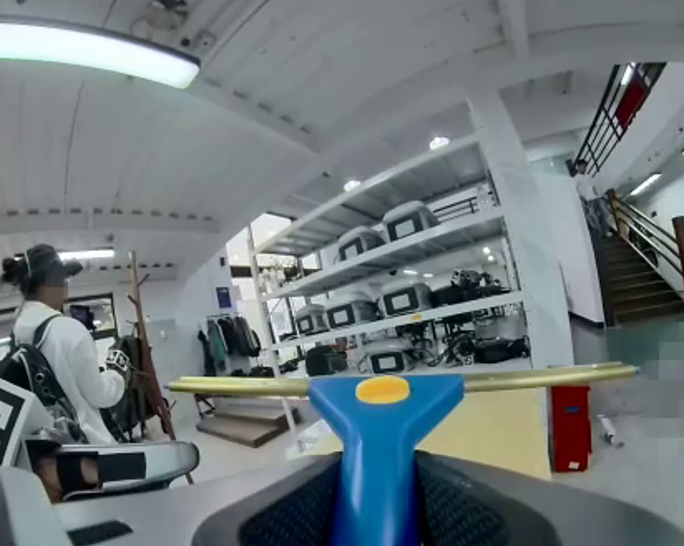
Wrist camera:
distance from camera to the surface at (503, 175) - 142 centimeters.
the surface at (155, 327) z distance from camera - 365 centimeters.
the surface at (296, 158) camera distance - 259 centimeters.
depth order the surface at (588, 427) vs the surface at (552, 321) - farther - The surface at (552, 321).
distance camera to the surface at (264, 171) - 278 centimeters.
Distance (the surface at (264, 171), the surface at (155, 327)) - 303 centimeters.
